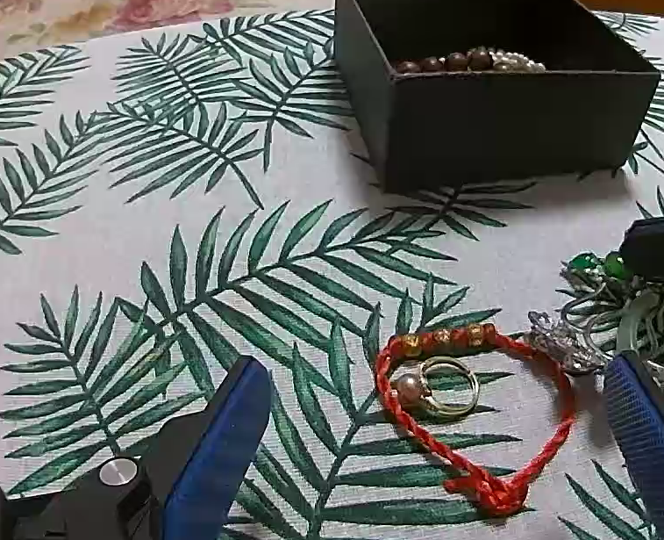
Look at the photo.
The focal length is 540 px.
The spot at (462, 234) is how far from the camera?
Answer: Depth: 21.1 centimetres.
Estimate the distance between the camera and the spot at (129, 39).
Answer: 32.5 centimetres or so.
How far away from the viewer does the spot at (617, 471) sit?
Answer: It's roughly 14.3 centimetres from the lens.
Tell me if the spot at (246, 493) is beyond 20 centimetres from the camera.
Answer: No.
In terms of distance from the camera, does the spot at (388, 140) exceed the spot at (539, 359)?
Answer: Yes.
How far is the spot at (330, 428) from where the picture was taken?
Answer: The spot at (330, 428) sits about 15.9 centimetres away.
Any idea how far the spot at (539, 359) is from the spot at (246, 493)?
Answer: Somewhere around 10.4 centimetres.
